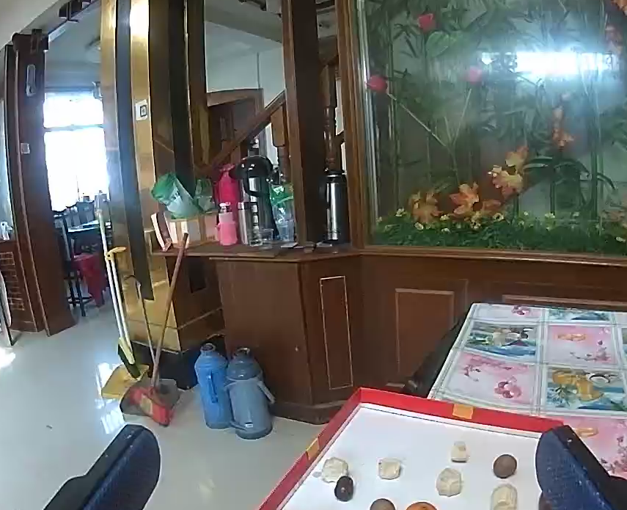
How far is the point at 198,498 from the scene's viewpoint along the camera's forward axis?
1448mm

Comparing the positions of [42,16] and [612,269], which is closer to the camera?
[612,269]

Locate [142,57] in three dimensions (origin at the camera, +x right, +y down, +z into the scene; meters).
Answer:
(-0.874, -1.010, 2.031)

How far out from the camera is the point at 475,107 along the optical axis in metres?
1.529

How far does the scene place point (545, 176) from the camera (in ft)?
4.815

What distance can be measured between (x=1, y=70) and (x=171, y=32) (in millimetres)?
2545

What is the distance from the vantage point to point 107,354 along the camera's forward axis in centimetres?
287.2

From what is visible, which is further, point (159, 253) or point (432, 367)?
point (159, 253)

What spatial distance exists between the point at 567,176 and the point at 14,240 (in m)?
3.963

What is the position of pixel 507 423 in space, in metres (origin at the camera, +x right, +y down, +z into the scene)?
(0.231, 0.199, 0.480)

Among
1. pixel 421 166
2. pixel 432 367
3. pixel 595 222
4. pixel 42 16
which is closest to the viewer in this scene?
pixel 432 367

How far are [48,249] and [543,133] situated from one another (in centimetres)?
364.0

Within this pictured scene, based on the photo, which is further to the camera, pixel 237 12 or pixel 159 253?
pixel 237 12

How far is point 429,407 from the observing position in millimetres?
524

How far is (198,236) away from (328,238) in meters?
0.637

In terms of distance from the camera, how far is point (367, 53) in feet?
5.502

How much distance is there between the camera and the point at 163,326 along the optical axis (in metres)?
2.246

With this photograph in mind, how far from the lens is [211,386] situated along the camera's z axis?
6.060 feet

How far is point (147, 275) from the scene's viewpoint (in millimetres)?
2259

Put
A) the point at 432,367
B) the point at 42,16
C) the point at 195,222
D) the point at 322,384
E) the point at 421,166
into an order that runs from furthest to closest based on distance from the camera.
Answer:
1. the point at 42,16
2. the point at 195,222
3. the point at 322,384
4. the point at 421,166
5. the point at 432,367

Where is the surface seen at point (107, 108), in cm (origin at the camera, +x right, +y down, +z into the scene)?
(-113.6, -82.0, 221.8)

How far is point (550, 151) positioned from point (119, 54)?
212.3cm

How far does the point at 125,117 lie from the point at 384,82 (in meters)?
1.354
